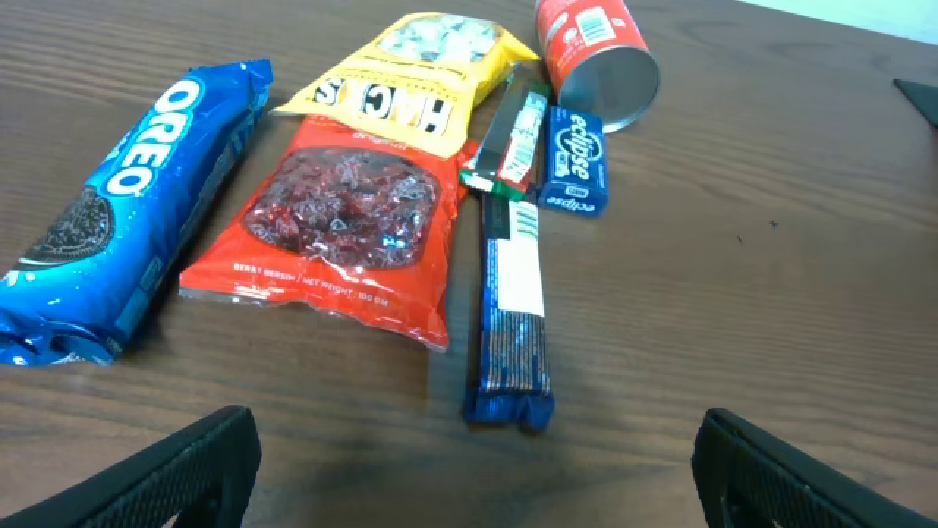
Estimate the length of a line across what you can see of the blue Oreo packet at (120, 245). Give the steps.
Actual size ~ 17.9 cm
Edges: (19, 364), (271, 69)
Size in the image = sqrt((271 - 19)**2 + (364 - 69)**2) = 388 px
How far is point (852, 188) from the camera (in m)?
0.37
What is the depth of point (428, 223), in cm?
22.4
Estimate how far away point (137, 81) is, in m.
0.29
